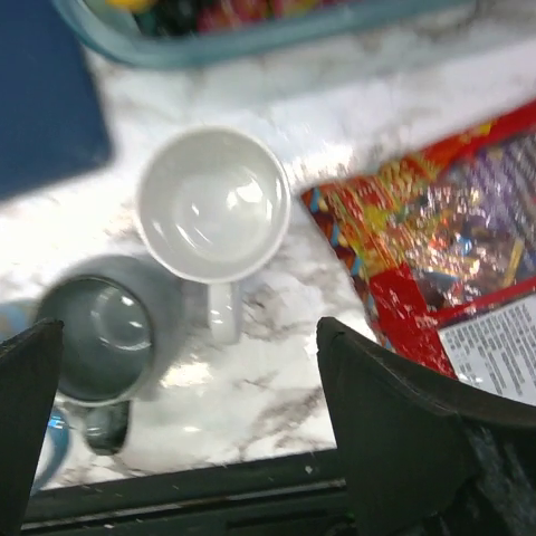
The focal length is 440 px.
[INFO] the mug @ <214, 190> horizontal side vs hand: right
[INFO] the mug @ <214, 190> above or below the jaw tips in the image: above
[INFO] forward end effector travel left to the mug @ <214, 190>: 5.0 inches
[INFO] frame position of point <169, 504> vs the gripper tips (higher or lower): lower
